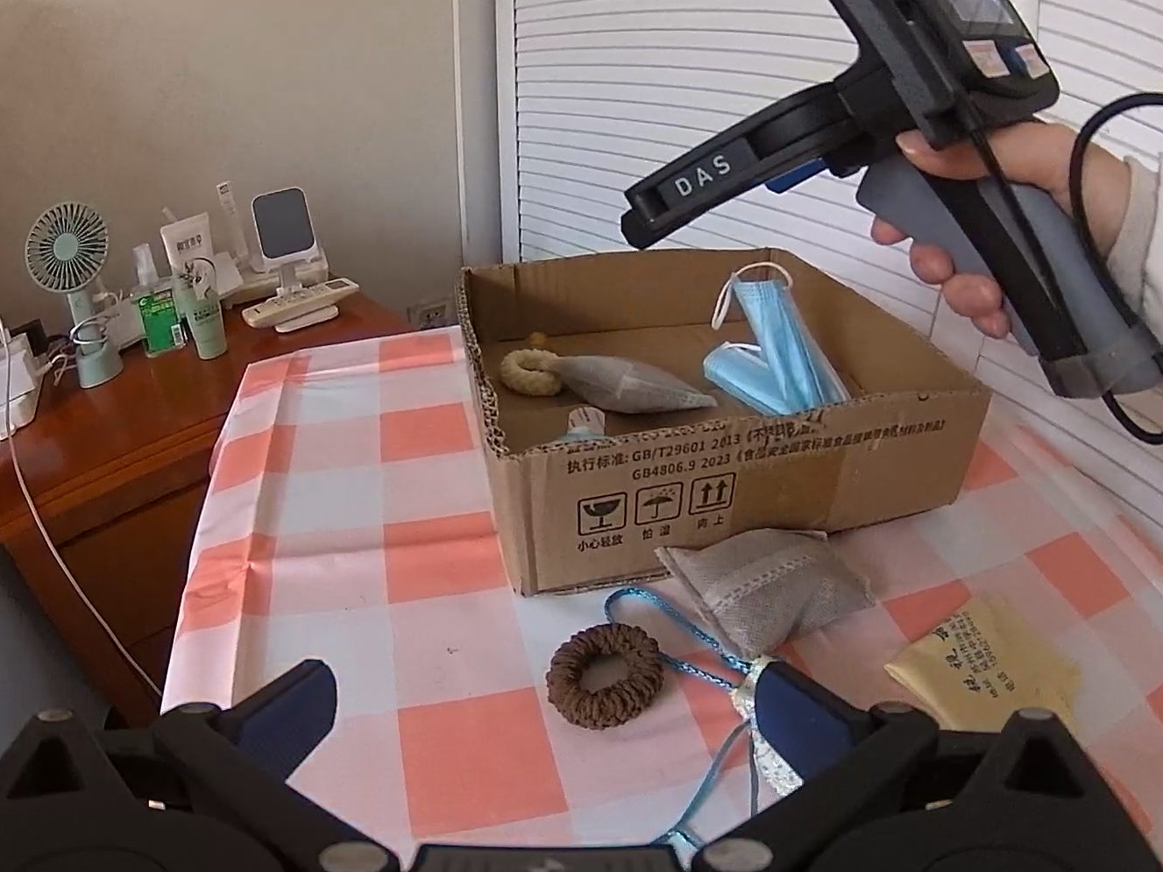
Input: In a camera coordinate system whose z axis points into the scene, would the brown scrunchie near (604, 709) sit at a lower z than the blue face mask near (779, 372)?
Output: Yes
Input: Does a tool sliding straight from the brown scrunchie near (604, 709) to the blue face mask near (779, 372) move toward the image's left edge?
Output: No
Input: If the box drawn around the blue face mask near (779, 372) is expanded until it covers the brown scrunchie near (604, 709) too, which vertical edge of the box stays where it was, the left or right one?
Output: Right
